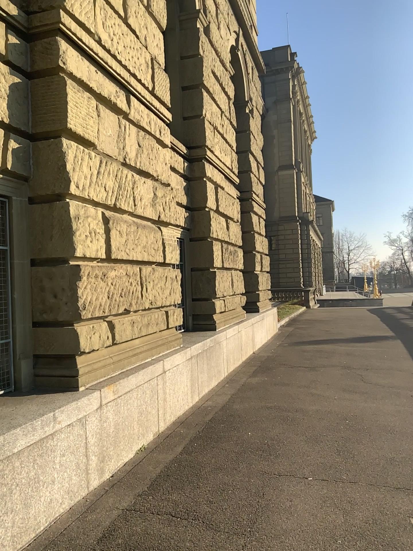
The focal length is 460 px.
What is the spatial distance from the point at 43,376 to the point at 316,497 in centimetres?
226

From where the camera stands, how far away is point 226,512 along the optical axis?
3.06m

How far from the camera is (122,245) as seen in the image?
435 centimetres

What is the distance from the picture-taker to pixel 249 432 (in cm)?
453

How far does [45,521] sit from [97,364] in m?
1.27

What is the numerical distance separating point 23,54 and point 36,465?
121 inches

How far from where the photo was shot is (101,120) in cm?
432

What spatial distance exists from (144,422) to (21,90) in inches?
119

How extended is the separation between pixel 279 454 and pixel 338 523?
1105mm

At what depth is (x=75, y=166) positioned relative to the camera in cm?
380

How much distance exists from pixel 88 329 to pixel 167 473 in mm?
1319

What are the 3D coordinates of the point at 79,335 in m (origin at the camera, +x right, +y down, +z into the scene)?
(-1.01, 0.53, 3.67)

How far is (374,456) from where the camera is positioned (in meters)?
3.92

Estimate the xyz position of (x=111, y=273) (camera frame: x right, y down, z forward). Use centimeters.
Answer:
(-85, 3, 413)

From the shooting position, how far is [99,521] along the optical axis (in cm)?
294

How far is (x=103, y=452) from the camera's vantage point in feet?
11.8

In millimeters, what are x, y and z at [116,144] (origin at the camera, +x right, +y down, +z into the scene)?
(-881, -1234, 4512)

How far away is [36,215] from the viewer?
12.0ft
